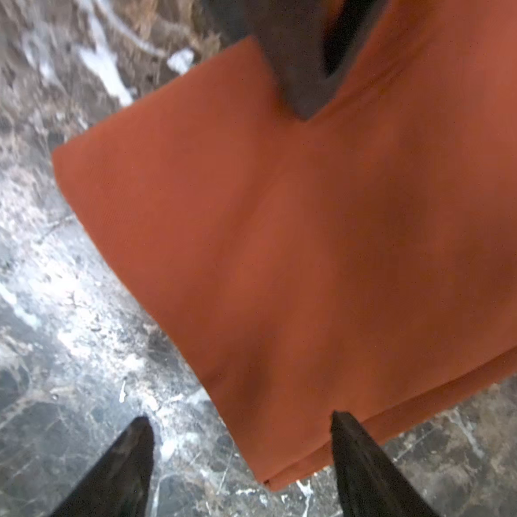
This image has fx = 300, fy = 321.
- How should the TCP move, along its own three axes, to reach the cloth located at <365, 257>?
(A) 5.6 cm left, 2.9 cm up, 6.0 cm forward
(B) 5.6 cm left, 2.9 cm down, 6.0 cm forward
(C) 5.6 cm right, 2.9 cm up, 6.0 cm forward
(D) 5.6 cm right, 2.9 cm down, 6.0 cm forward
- C
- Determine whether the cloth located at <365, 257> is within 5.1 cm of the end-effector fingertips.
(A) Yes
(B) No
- B
